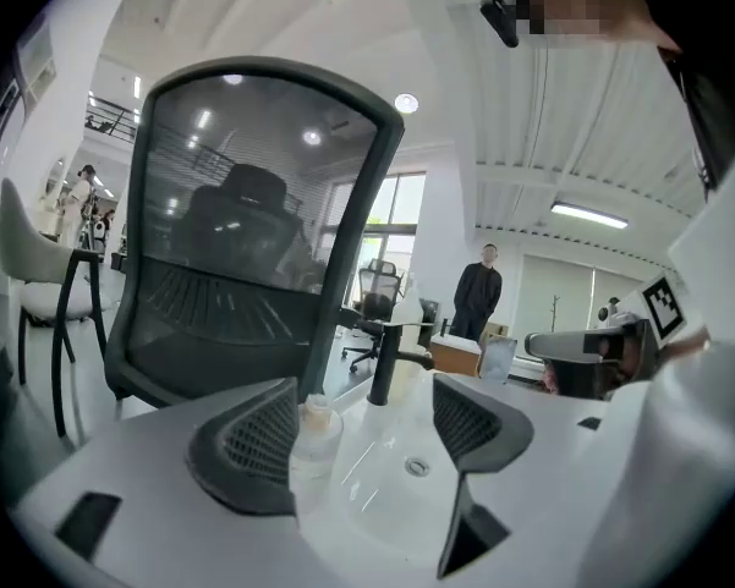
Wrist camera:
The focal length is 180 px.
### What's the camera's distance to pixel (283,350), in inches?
12.1

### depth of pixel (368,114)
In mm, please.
191

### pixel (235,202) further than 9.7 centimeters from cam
yep

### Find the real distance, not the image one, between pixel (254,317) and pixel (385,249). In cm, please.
445.7

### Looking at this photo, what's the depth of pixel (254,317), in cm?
28.3

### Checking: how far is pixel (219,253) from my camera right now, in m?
0.241

